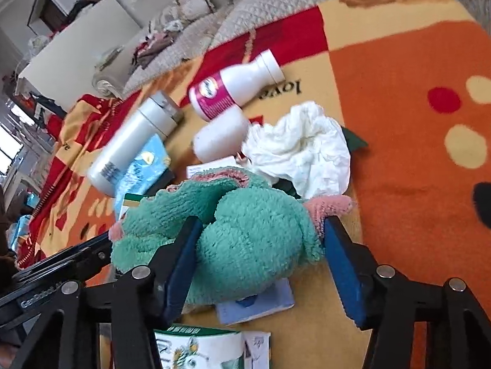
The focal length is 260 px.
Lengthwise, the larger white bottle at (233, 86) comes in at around 108 mm.
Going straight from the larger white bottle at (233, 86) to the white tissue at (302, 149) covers 148 mm.
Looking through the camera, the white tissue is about 162 mm away.
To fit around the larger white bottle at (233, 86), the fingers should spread 48 mm.
